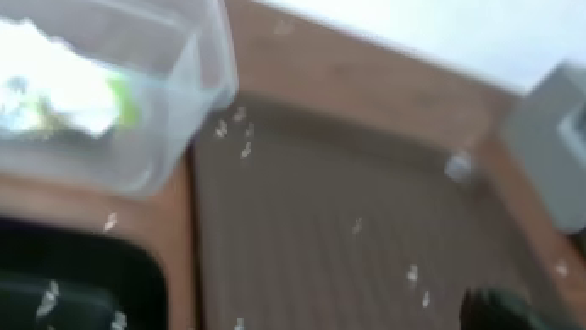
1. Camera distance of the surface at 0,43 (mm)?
The camera is 290 mm from the surface at 0,43.
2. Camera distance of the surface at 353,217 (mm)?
The camera is 429 mm from the surface at 353,217.
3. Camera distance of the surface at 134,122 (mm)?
The camera is 295 mm from the surface at 134,122.
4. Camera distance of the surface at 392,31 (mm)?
The camera is 699 mm from the surface at 392,31.
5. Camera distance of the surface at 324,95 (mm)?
The camera is 543 mm from the surface at 324,95.
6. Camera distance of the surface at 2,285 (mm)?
The camera is 257 mm from the surface at 2,285.
